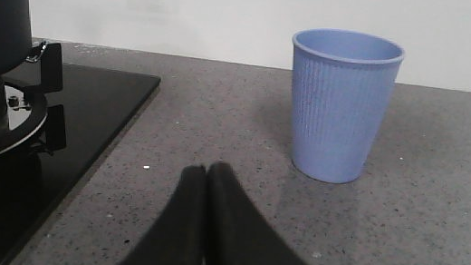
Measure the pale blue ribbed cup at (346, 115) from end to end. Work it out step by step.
True span ≈ 12.2 cm
Edges: (345, 183), (348, 31)
Apparent span = √((348 - 345)² + (183 - 31)²) = 152 px
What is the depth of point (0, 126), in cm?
36.8
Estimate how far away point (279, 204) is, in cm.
32.0
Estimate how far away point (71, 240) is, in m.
0.276
